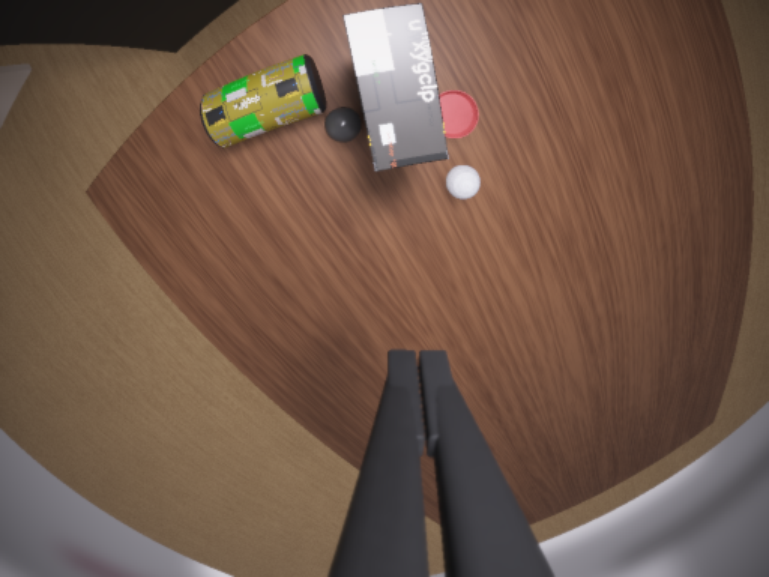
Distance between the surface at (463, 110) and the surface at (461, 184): 9 cm
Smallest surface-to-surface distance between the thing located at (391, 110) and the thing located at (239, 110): 4 cm
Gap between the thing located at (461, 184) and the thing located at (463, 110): 3 cm
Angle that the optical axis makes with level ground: 59°
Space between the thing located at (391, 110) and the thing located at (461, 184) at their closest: 6 cm
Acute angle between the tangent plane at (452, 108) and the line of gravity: 90°
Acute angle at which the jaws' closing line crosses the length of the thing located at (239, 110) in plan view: 15°
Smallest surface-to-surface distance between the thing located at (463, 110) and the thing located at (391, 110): 2 cm
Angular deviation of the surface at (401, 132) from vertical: 90°
